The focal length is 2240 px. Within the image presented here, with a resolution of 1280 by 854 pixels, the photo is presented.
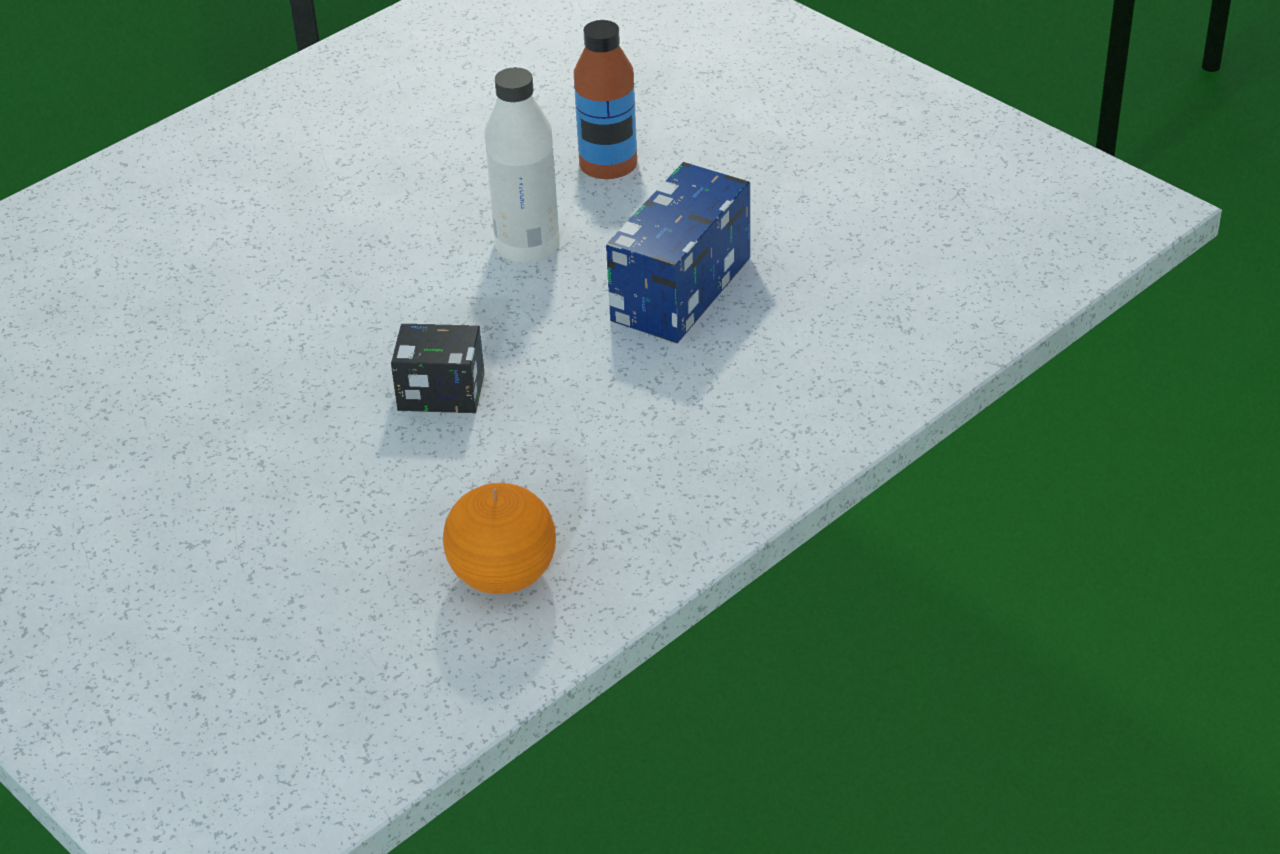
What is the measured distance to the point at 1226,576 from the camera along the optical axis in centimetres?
265.0

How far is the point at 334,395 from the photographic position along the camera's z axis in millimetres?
1719

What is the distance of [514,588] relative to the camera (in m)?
1.528

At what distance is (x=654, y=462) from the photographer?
5.413 feet

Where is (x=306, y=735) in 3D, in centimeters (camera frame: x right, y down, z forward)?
(-21.9, 20.2, 146.5)

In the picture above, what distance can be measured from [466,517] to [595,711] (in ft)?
3.429

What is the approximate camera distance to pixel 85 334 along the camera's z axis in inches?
70.26

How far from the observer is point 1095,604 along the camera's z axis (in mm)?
2624

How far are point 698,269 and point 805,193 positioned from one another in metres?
0.195

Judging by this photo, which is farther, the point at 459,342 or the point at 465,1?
the point at 465,1

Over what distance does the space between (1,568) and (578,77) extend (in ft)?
2.052

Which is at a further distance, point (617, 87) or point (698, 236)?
point (617, 87)

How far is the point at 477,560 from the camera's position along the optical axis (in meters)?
1.510

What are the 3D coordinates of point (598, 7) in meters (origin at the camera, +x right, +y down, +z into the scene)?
(-0.039, -0.399, 2.127)

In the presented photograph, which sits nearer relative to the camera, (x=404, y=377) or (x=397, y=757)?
(x=397, y=757)

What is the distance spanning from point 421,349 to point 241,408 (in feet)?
0.495

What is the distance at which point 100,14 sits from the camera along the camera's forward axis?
368.7 centimetres

